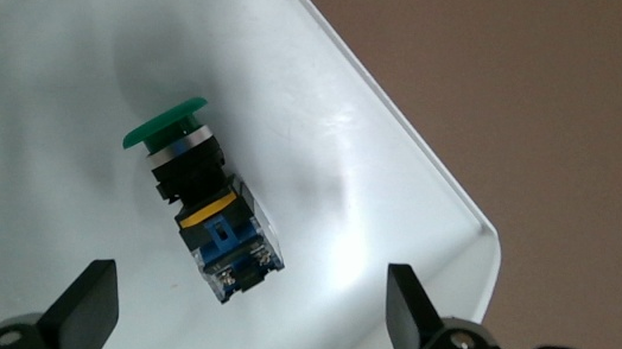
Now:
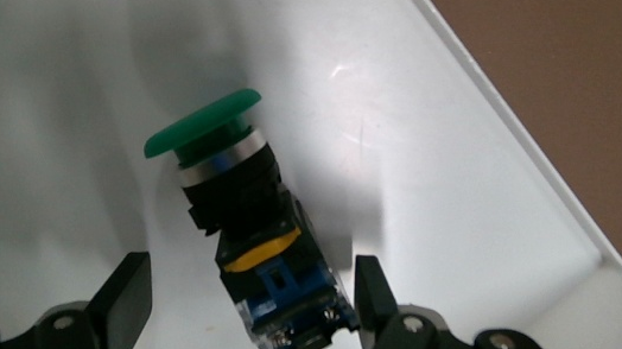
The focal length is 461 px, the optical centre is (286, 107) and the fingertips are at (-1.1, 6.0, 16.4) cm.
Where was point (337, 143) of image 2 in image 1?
[272, 137]
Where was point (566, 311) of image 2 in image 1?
[455, 267]
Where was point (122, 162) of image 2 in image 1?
[108, 153]
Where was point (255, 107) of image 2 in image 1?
[205, 110]
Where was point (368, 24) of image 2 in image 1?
[293, 49]
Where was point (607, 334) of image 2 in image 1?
[477, 279]
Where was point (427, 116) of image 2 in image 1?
[340, 117]
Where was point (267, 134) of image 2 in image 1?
[218, 132]
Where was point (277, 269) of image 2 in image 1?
[220, 224]
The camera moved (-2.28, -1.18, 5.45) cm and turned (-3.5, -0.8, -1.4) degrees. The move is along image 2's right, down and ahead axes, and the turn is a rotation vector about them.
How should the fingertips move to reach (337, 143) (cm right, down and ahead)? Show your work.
Same point in image 1: (272, 137)
Lens distortion: small
With the camera's turn undone = (272, 137) rotated by (3.5, 0.8, 1.4) degrees = (278, 109)
Parallax in x = 278 − 337 = -59 px
Pixels from centre = 278 − 286 = -8 px
Depth = (focal length × move right − pixels from centre × move ahead) ÷ parallax = (461 × (-2.28) − (-8) × 5.45) ÷ (-59) = (-1051.08 − (-43.6)) ÷ (-59) = -1007.48 ÷ (-59) = 17.1 cm
Right of the camera = (x − centre x) × depth ÷ focal length = (337 − 286) × 17.1 ÷ 461 = 1.9 cm
Down from the camera = (y − centre y) × depth ÷ focal length = (143 − 107) × 17.1 ÷ 461 = 1.3 cm
From the fingertips = (right, down, depth) − fingertips = (1.9, 1.3, 17.1) − (-1.1, 6.0, 16.4) = (3.0, -4.7, 0.7) cm
If I closed now, would that point be between the fingertips? no
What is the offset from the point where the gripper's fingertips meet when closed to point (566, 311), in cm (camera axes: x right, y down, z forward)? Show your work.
Same point in image 1: (455, 267)
Lens distortion: small
With the camera's turn undone = (455, 267) rotated by (3.5, 0.8, 1.4) degrees = (455, 241)
Parallax in x = 455 − 566 = -111 px
Pixels from centre = 455 − 286 = 169 px
Depth = (focal length × move right − pixels from centre × move ahead) ÷ parallax = (461 × (-2.28) − 169 × 5.45) ÷ (-111) = (-1051.08 − 921.05) ÷ (-111) = -1972.13 ÷ (-111) = 17.8 cm
Right of the camera ≈ 11.0 cm
Down from the camera ≈ 7.9 cm
From the fingertips = (right, down, depth) − fingertips = (11.0, 7.9, 17.8) − (-1.1, 6.0, 16.4) = (12.1, 1.9, 1.4) cm
If I closed now, would that point be between the fingertips? no
